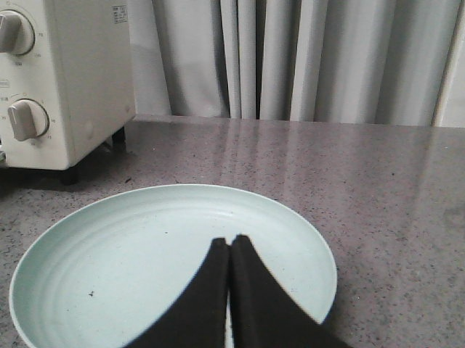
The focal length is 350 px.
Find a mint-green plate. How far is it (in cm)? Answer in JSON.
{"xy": [99, 277], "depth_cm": 23.9}
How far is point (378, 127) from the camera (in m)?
0.632
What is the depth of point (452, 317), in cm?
22.2
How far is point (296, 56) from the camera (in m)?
0.643
